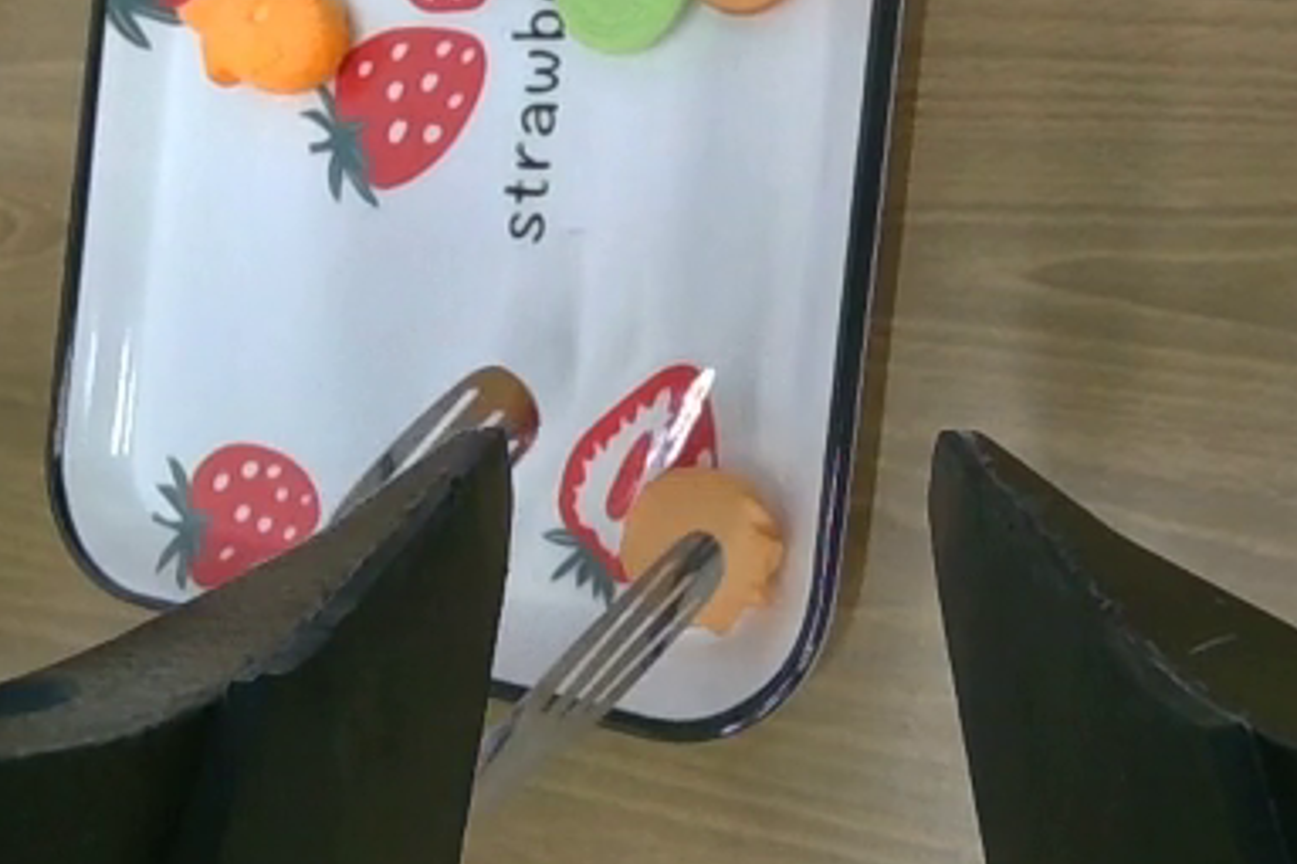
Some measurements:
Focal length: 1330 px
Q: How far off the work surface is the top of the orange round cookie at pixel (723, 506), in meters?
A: It reaches 0.02 meters.
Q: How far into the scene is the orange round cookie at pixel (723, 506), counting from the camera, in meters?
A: Looks like 0.32 meters.
